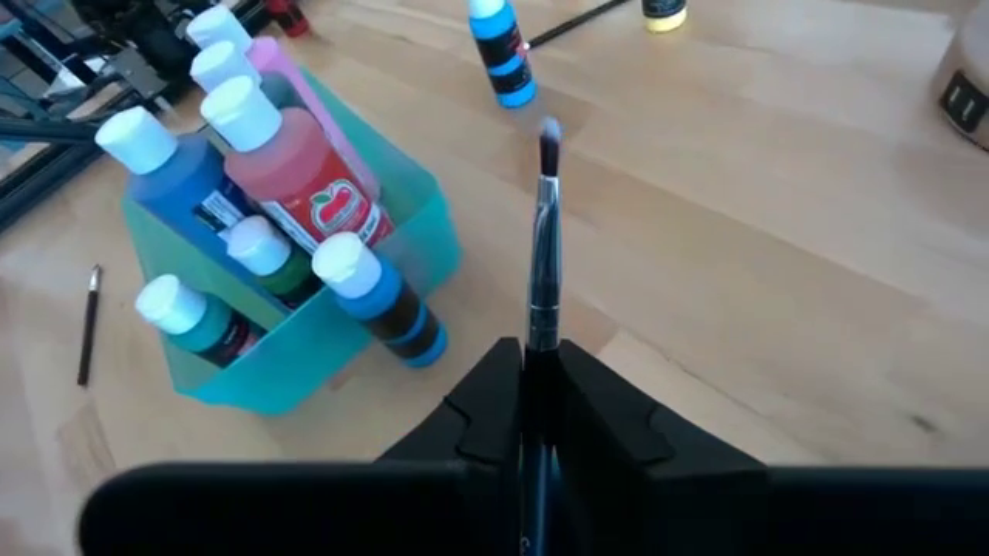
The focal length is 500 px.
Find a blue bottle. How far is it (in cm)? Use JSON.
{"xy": [499, 40], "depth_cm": 36.5}
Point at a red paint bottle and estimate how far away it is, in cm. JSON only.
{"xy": [286, 167], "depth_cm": 23.7}
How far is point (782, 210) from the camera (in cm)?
28.7
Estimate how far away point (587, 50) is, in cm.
42.6
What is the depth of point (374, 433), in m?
0.294
